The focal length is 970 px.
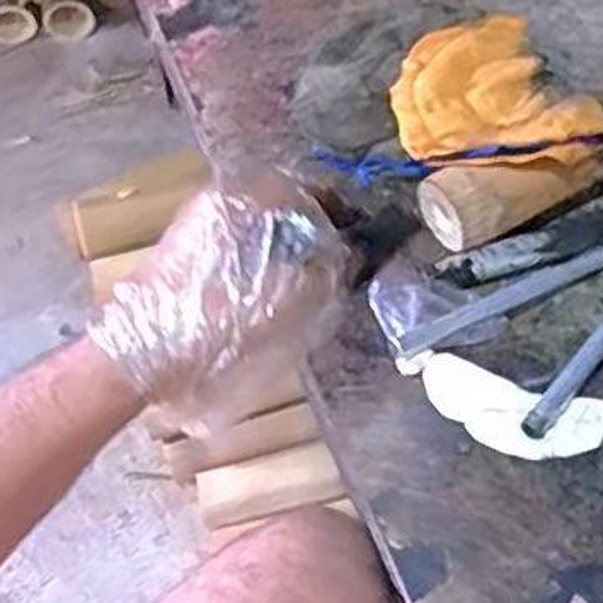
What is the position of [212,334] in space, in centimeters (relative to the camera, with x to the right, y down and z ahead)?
(-3.8, 1.4, 42.1)

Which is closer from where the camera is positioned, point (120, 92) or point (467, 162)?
point (467, 162)

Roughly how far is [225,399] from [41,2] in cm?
116.4

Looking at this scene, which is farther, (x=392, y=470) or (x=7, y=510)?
(x=392, y=470)

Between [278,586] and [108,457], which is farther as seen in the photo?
[108,457]

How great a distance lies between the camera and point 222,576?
1.736 ft

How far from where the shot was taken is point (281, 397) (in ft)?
3.362

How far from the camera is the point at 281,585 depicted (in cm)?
51.3

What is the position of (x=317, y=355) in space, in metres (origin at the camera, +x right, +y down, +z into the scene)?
(0.010, 0.031, 0.562)

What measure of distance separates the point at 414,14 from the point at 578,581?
1.368 ft

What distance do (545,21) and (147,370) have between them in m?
0.447

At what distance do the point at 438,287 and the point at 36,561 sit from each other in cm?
69.4

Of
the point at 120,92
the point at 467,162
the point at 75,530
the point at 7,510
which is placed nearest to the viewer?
the point at 7,510

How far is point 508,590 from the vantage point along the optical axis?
1.574ft

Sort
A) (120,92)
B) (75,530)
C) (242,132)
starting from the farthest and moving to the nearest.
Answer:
(120,92) → (75,530) → (242,132)

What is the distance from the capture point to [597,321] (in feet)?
1.840

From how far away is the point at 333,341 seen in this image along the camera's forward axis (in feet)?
1.857

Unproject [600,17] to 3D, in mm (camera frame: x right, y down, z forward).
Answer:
(221, -209, 708)

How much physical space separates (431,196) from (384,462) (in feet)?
0.544

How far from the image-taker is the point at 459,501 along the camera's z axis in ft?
1.661

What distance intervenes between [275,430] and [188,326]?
634 millimetres

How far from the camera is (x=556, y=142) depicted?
1.833ft

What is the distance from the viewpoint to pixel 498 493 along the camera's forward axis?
50.6 centimetres
